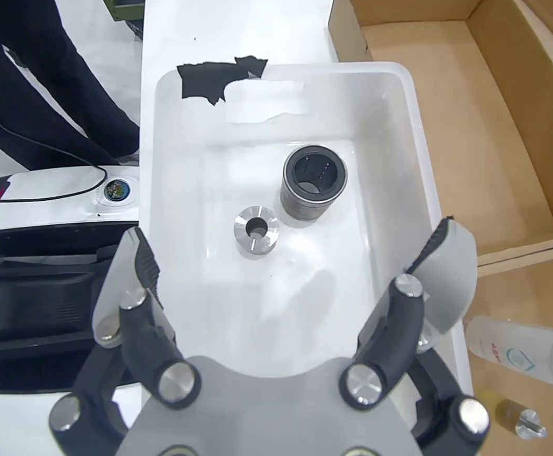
measured depth of point (284, 37) ... 30 centimeters
point (158, 155) vs point (38, 263) farther ... point (38, 263)
measured depth of point (20, 276) ... 50 centimeters
